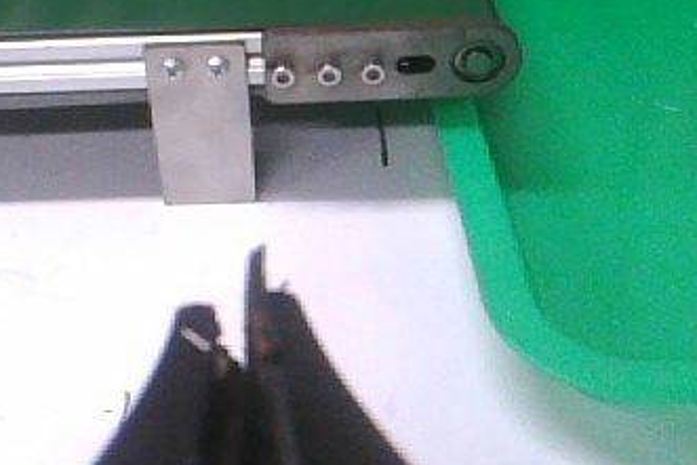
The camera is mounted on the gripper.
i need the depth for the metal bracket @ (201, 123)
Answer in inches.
13.8 inches
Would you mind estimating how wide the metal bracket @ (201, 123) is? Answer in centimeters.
3.4 centimeters
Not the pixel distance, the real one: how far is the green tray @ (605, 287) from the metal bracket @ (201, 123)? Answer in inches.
5.5 inches
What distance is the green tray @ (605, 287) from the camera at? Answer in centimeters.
32.5 centimeters
